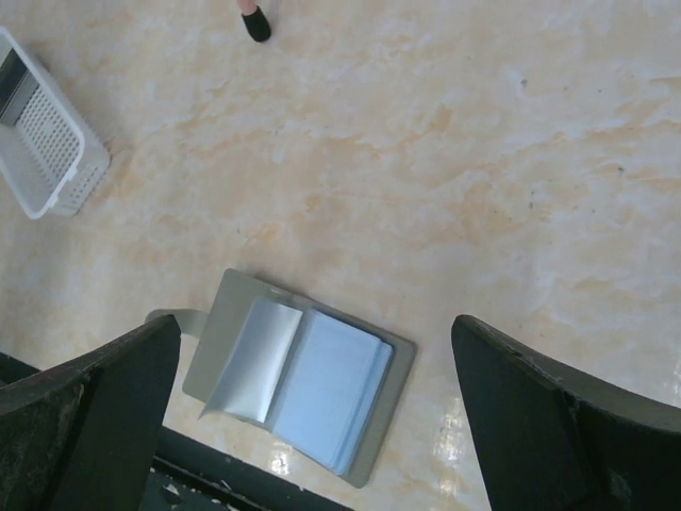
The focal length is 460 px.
the surface at <529, 450> z distance from camera: 0.094 m
line length the holder at <301, 373> to the surface at <680, 213>: 0.252 m
sensor-to-holder at <301, 373> distance: 0.329 m
direct distance the surface at <151, 379>–the surface at <529, 450>: 0.093 m
